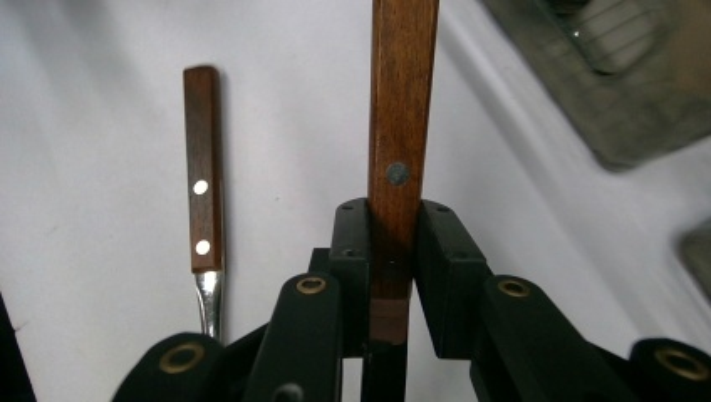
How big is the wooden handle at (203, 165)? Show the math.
True span ≈ 9.5 cm
Endpoints: (200, 67), (208, 270)
Span in the image = √((208 − 200)² + (270 − 67)²) = 203 px
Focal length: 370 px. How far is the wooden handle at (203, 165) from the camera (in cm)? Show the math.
Depth = focal length × true span ÷ span in the image = 370 × 9.5 ÷ 203 = 17.3 cm
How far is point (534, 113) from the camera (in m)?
0.168
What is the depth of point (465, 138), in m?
0.168
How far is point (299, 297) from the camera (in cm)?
6.5
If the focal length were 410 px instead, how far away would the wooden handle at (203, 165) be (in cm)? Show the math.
Depth = focal length × true span ÷ span in the image = 410 × 9.5 ÷ 203 = 19.2 cm
